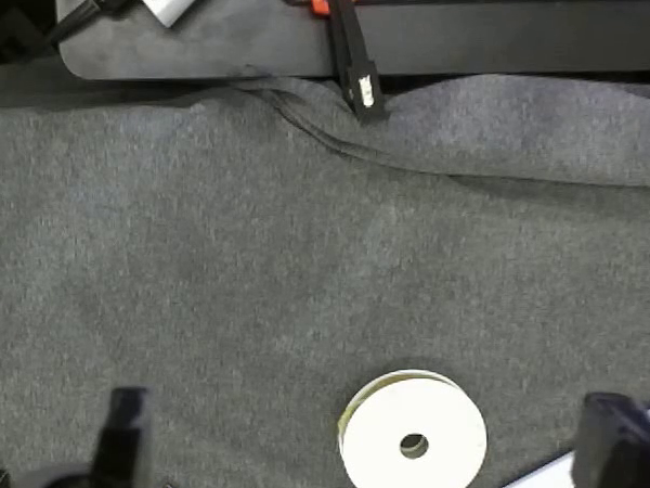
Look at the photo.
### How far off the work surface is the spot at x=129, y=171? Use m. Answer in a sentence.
It's 0.000 m up.

